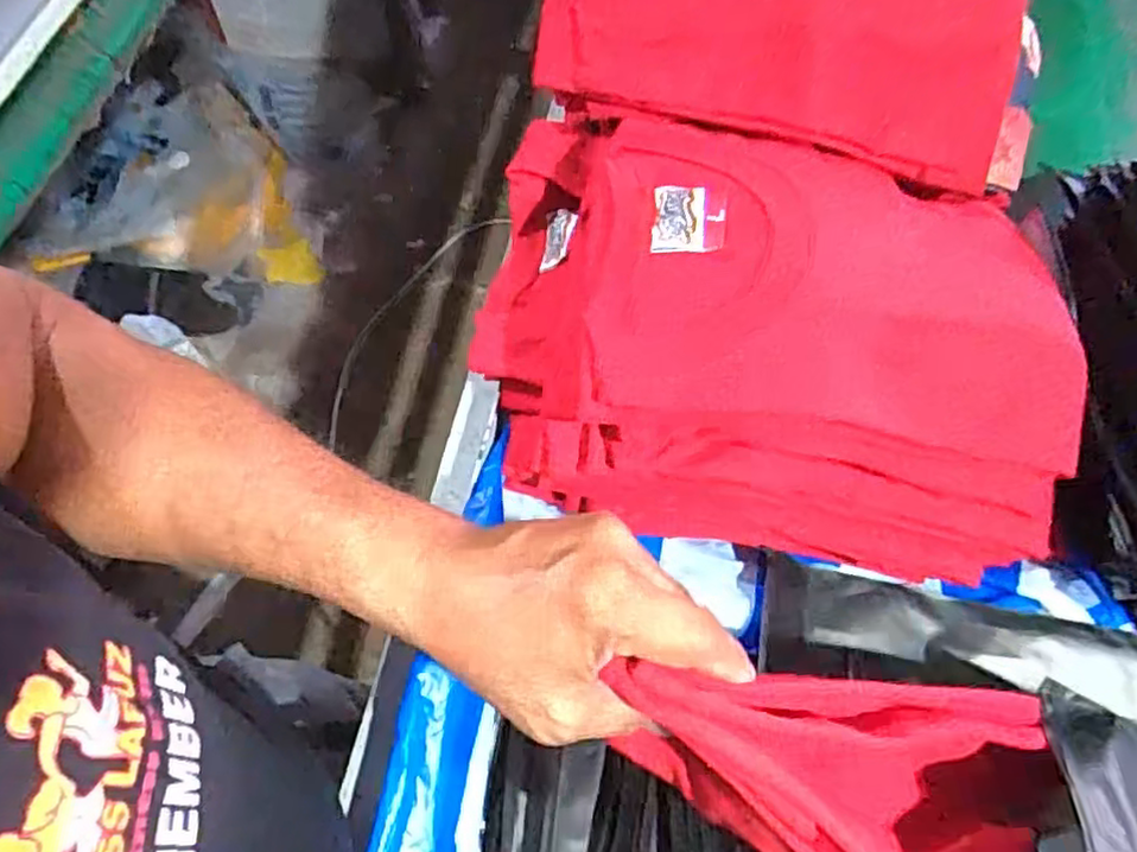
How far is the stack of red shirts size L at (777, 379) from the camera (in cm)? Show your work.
Opposite edges: (479, 311), (1083, 428)
Physical size ≈ 37.3 cm
Apparent size = sqrt((1083 - 479)^2 + (428 - 311)^2) = 615 px
Focal length ≈ 780 px
Depth = focal length * physical size / apparent size = 780 * 37.3 / 615 = 47.3 cm
